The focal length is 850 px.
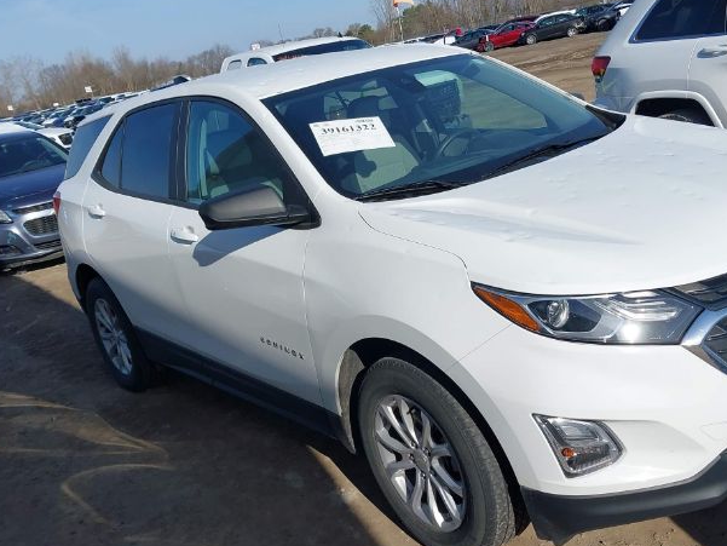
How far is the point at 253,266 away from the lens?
3.66 meters

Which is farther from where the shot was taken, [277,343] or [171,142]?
[171,142]

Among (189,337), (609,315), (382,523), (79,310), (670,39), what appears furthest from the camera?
(79,310)

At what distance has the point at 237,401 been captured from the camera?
508 centimetres

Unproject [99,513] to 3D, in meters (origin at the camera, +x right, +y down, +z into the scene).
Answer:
(-1.24, 1.14, 4.11)

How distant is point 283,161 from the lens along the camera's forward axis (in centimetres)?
359

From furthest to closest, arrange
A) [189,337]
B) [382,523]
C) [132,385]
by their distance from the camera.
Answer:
1. [132,385]
2. [189,337]
3. [382,523]

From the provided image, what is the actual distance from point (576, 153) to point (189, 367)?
230 cm

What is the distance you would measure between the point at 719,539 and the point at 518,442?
101cm

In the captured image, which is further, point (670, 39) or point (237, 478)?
point (670, 39)

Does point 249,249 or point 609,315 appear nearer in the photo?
point 609,315

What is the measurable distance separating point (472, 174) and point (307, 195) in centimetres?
67

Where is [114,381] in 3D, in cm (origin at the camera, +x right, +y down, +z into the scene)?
(-166, 73, 582)

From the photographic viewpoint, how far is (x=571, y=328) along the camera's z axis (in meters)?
2.53

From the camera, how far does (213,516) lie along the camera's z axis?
388cm

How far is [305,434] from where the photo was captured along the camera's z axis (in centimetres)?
450

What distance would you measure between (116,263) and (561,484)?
10.4 feet

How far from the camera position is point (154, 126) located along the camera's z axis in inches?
185

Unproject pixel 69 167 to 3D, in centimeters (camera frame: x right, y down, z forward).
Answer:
(-193, -69, 578)

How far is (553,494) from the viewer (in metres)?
2.60

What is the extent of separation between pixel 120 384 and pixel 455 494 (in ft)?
10.5

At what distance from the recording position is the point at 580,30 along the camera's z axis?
41931 mm

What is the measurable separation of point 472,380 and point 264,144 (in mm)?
1574
